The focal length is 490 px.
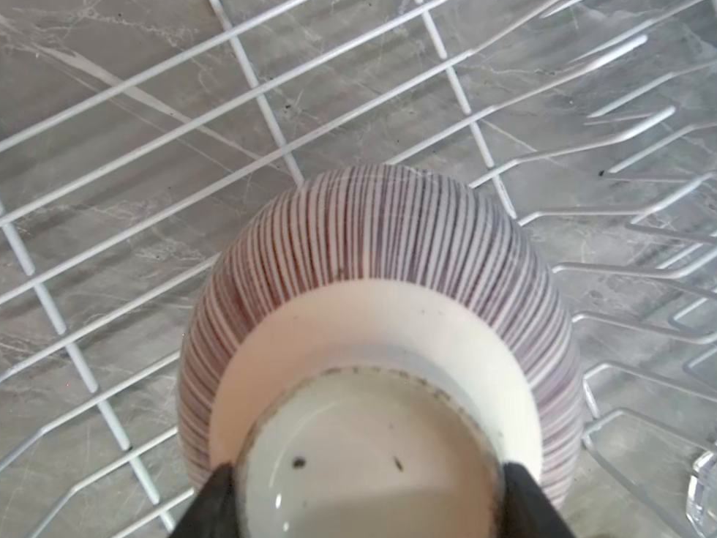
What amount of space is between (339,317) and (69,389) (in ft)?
0.608

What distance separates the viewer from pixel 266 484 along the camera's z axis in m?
0.095

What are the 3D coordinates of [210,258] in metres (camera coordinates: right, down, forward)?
(-0.069, -0.006, 0.230)

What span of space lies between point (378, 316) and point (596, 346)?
213 mm

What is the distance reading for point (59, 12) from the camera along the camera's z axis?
20.8 cm

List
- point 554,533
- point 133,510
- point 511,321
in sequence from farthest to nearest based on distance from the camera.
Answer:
point 133,510 > point 511,321 > point 554,533

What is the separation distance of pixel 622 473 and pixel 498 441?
231 mm

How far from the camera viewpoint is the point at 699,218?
0.268 metres

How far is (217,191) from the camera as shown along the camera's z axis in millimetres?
227

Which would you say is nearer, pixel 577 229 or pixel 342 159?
pixel 342 159

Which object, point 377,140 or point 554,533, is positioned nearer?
point 554,533

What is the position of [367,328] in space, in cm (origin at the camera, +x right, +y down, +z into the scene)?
(0.2, 1.0, 9.6)

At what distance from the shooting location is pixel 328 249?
108 millimetres

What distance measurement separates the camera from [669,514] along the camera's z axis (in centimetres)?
28.5

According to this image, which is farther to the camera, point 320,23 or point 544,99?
point 544,99

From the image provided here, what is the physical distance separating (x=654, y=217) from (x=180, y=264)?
24.7 cm

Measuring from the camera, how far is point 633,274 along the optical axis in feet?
0.863

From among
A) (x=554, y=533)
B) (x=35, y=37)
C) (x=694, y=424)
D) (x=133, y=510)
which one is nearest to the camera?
(x=554, y=533)

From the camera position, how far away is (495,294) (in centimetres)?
10.7

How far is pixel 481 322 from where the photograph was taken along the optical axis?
0.101 metres

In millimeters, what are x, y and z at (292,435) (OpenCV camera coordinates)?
(-12, 27, 93)

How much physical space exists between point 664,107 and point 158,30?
26.0cm

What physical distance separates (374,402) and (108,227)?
0.178 metres
